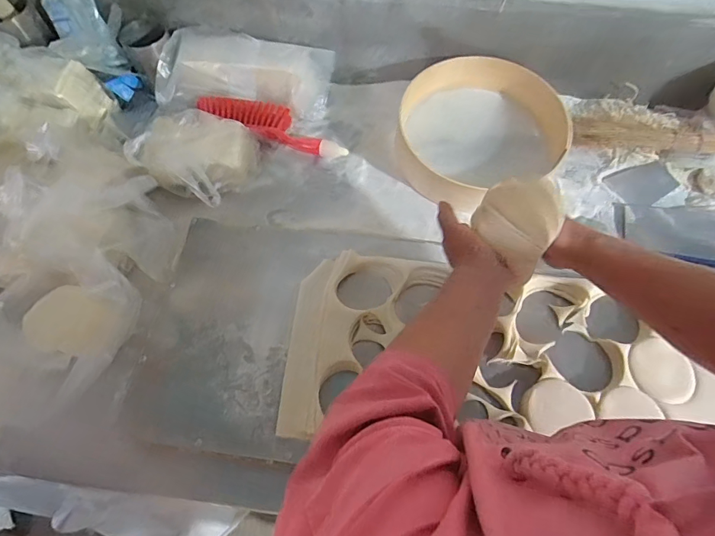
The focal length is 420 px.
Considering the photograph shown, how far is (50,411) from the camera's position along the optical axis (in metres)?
0.54

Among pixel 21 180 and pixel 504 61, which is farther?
pixel 504 61

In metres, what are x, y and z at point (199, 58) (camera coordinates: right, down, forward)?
(-0.315, -0.419, 0.838)

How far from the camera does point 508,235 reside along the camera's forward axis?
461 mm

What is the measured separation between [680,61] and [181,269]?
981 millimetres

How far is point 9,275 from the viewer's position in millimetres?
641

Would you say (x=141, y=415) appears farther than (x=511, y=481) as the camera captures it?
Yes

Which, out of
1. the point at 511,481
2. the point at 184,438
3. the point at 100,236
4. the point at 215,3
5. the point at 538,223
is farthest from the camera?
the point at 215,3

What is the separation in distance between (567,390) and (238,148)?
0.66 metres

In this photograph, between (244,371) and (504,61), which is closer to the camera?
(244,371)

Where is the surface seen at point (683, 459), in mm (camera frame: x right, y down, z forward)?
(161, 95, 207)

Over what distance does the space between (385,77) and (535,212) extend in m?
0.60

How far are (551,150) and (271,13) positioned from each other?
2.013 feet

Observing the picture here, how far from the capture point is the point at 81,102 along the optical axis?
31.16 inches

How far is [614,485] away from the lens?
6.23 inches

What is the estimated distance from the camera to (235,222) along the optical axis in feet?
2.47

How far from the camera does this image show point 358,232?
28.93 inches

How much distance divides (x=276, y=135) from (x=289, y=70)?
14.0 centimetres

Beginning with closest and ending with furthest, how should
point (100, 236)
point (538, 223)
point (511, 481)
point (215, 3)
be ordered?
point (511, 481), point (538, 223), point (100, 236), point (215, 3)

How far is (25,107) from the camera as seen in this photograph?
72.5 cm

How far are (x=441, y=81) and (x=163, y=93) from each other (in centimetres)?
55.1

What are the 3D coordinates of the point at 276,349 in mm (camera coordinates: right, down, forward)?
(-118, 119, 614)

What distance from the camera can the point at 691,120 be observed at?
0.83 m
